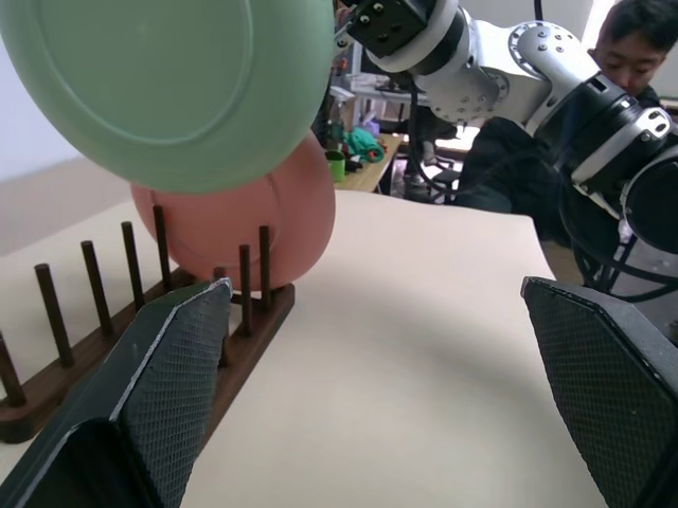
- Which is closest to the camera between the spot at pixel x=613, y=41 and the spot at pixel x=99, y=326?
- the spot at pixel x=99, y=326
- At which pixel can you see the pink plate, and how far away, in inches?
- x=264, y=222, 13.4 inches
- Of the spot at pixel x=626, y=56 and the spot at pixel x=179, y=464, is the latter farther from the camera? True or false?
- false
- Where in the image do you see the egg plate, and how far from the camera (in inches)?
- not found
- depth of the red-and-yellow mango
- not in frame
